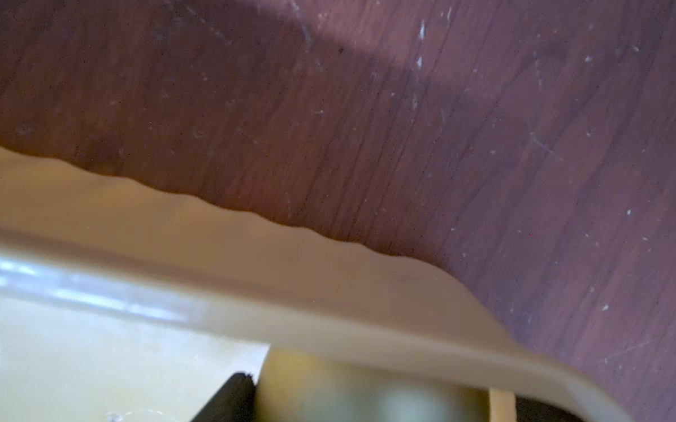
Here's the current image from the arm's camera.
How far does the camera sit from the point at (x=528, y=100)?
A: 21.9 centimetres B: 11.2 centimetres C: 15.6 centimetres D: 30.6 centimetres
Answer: B
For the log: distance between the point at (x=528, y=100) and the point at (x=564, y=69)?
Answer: 1.5 centimetres
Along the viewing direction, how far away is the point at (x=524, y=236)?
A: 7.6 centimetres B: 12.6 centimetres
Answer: B
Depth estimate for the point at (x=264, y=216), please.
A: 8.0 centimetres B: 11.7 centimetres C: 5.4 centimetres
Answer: B
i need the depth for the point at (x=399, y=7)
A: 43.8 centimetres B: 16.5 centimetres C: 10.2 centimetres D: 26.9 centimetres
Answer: C
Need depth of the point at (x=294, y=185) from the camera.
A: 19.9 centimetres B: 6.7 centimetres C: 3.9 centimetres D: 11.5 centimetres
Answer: D
